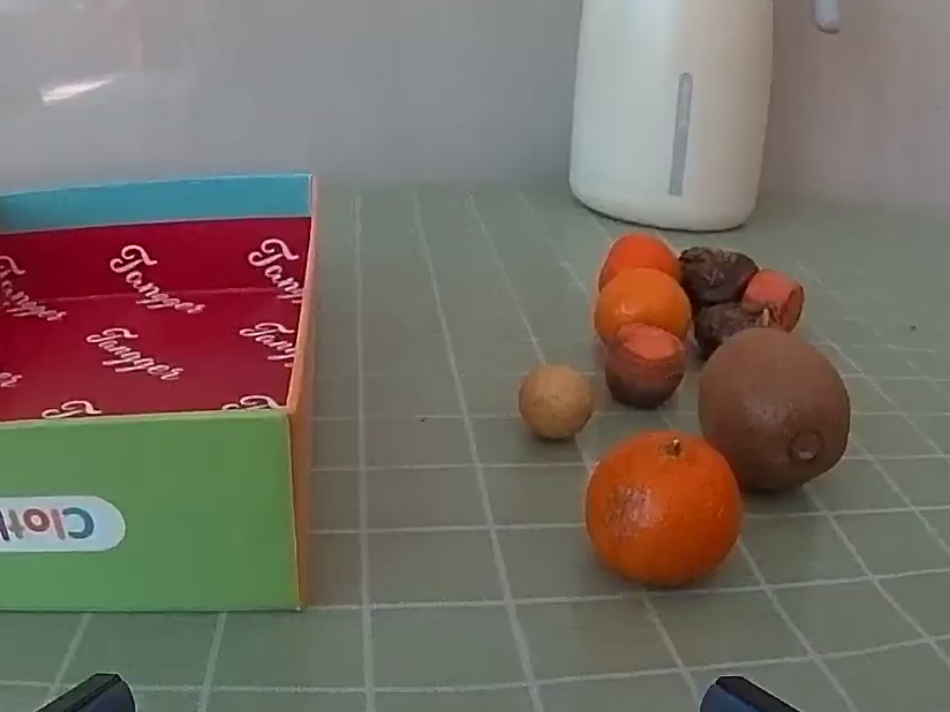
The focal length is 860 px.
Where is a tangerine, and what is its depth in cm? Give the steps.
Position in the image: (661, 493)
Endpoints: (585, 508), (741, 508)
Span in the image = 741 - 585 = 156 px
Actual span: about 4.2 cm
Distance from the camera = focal length * actual span / span in the image = 860 * 4.2 / 156 = 23.2 cm
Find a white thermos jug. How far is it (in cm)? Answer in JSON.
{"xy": [673, 72], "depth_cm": 46.1}
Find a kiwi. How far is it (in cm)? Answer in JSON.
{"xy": [769, 400], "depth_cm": 24.5}
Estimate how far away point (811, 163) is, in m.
0.606
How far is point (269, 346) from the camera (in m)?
0.351
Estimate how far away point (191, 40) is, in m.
0.550
